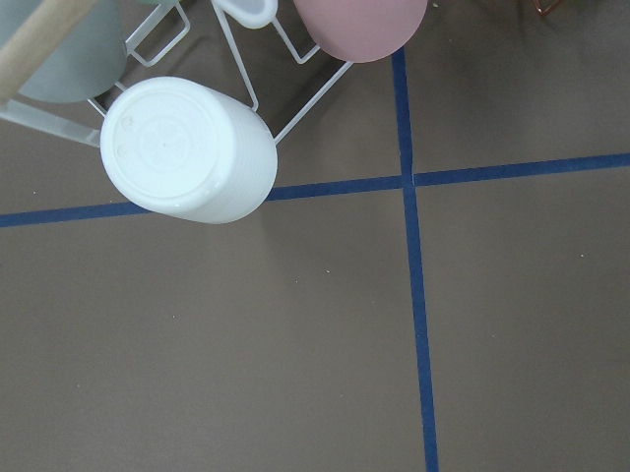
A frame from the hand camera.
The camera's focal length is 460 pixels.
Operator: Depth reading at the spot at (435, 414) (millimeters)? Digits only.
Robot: 359
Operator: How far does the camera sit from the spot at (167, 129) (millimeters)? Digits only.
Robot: 191
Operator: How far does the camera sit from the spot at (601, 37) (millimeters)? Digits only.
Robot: 334
